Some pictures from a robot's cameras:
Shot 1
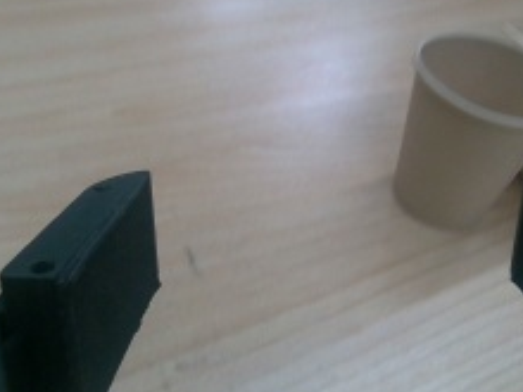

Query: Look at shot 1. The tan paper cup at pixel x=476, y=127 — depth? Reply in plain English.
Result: Roughly 21.1 centimeters.
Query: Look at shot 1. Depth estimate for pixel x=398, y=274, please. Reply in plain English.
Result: About 25.5 centimeters from the camera.
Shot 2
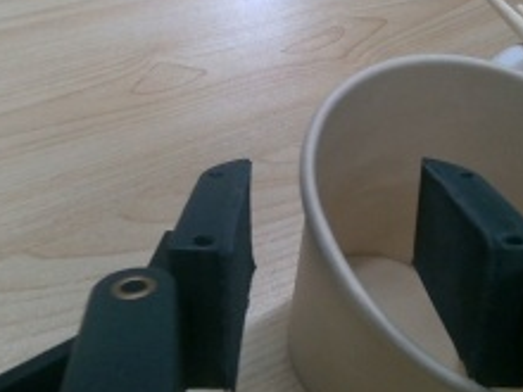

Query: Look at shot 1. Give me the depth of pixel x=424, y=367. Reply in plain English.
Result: 22.3 centimeters or so.
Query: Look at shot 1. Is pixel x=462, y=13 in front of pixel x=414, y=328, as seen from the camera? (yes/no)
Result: No
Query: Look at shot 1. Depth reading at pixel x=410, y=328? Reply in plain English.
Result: Approximately 23.4 centimeters.
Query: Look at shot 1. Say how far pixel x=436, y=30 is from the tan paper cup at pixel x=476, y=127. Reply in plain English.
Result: It comes to 24.8 centimeters.
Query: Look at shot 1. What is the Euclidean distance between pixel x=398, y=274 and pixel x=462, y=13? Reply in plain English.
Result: 30.7 centimeters or so.
